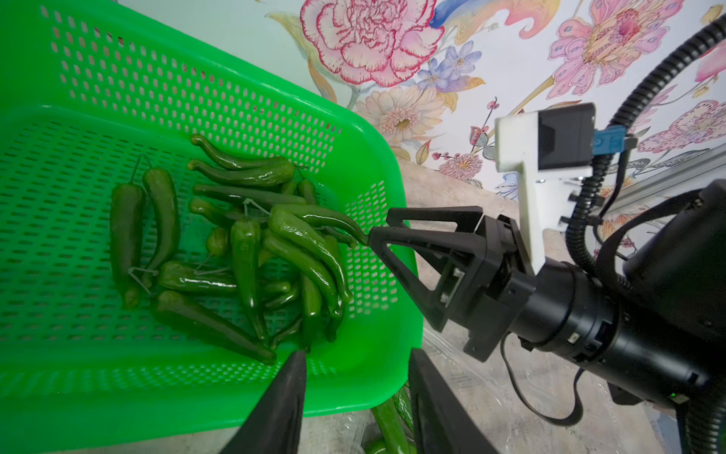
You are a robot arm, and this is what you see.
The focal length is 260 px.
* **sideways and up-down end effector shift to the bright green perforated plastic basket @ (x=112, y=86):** 8.7 inches left, then 3.4 inches up
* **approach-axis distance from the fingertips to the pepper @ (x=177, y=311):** 3.1 inches
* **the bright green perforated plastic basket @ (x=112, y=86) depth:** 8.9 inches
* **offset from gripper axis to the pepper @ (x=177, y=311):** 5.3 inches left, then 2.1 inches down
